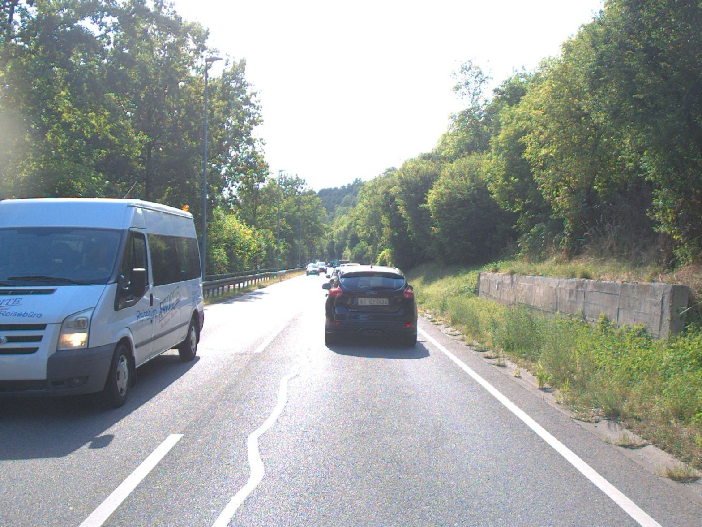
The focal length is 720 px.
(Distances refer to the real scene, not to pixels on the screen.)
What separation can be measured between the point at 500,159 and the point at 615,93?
2236 cm

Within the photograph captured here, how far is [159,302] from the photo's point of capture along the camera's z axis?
974cm

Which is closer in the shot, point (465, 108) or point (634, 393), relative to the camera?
point (634, 393)

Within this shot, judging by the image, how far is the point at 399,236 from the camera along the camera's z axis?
56925 mm

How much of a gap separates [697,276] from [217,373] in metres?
7.39

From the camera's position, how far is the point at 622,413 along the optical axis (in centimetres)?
727

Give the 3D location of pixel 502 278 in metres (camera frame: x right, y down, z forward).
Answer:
(4.71, 0.43, 22.45)

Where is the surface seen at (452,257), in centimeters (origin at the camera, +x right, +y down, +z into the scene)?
(616, -37, 4387)

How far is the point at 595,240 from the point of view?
2055 cm

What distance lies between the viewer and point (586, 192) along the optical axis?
71.2 feet

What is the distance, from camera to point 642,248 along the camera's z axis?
17353 mm

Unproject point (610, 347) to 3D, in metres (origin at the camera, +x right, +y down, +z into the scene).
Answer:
(3.45, 1.07, 9.57)

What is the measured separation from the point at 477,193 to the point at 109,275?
29.0 m

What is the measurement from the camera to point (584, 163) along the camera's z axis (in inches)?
771

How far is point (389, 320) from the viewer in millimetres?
13084

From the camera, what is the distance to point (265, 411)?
740 centimetres

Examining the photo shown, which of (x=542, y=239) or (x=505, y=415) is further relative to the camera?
(x=542, y=239)

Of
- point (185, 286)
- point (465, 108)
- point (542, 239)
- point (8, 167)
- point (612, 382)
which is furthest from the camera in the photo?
point (465, 108)

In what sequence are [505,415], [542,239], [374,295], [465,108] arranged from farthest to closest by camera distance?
[465,108], [542,239], [374,295], [505,415]

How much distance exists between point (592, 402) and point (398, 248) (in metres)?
48.8

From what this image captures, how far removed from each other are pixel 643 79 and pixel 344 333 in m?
6.76

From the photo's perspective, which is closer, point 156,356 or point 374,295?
point 156,356

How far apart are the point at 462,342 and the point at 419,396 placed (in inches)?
250
